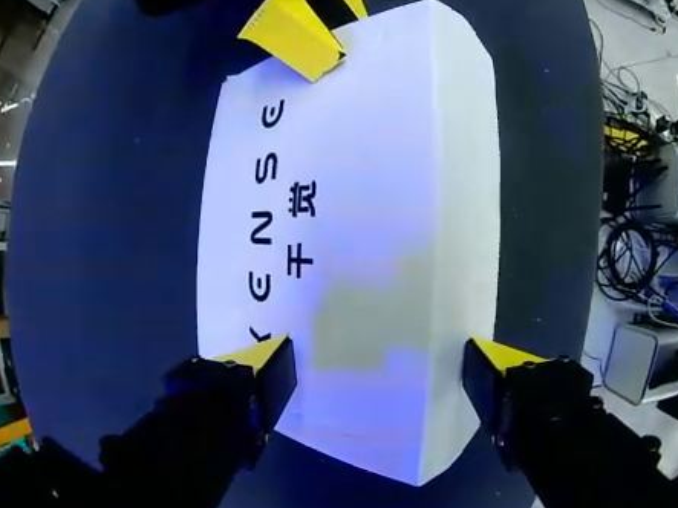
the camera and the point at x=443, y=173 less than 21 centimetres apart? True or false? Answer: true
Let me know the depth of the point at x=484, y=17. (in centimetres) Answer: About 18.1 centimetres from the camera.
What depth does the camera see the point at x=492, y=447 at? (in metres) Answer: I'd say 0.187 metres.
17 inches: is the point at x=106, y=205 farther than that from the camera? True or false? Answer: false
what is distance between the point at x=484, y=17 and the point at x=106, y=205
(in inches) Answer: Approximately 14.0 inches.
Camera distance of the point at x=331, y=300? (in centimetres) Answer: 11.3 centimetres or so.
